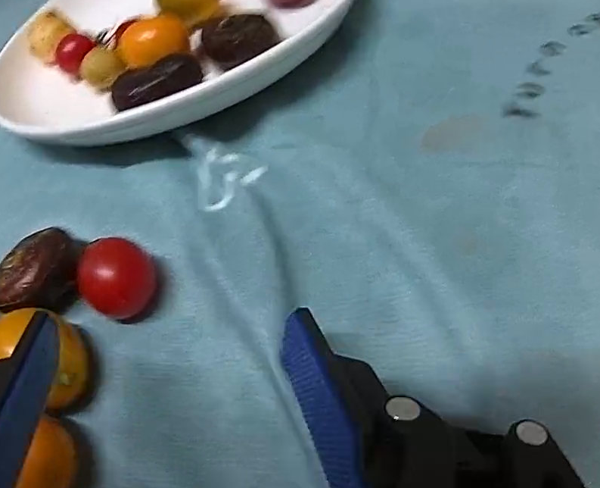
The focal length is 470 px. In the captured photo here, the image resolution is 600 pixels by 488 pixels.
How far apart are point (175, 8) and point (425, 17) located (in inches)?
5.76

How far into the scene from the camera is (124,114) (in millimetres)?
177

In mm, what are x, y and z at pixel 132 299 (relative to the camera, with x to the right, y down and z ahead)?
(-56, 19, 148)

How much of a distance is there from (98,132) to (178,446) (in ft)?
0.444

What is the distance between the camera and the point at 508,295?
0.133 meters

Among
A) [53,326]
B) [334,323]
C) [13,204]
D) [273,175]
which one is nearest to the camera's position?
[53,326]

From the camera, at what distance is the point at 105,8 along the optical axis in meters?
0.308

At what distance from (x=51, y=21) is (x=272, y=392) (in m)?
0.281

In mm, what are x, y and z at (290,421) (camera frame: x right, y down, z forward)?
(-1, 51, 127)

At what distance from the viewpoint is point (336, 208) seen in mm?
167

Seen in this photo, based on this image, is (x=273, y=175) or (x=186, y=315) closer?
(x=186, y=315)

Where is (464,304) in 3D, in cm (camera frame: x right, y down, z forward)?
(5.1, 1.9, 13.6)

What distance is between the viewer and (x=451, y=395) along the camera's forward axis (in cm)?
12.2

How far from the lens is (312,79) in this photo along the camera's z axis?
21.1cm

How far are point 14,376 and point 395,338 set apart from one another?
0.103 m

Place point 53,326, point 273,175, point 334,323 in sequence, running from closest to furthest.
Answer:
point 53,326 < point 334,323 < point 273,175

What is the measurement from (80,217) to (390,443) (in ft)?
0.551

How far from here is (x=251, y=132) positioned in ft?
0.653

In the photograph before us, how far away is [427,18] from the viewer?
8.56 inches

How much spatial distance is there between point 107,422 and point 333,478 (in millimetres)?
86

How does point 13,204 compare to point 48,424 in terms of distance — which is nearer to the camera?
point 48,424

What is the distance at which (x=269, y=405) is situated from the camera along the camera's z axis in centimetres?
13.1
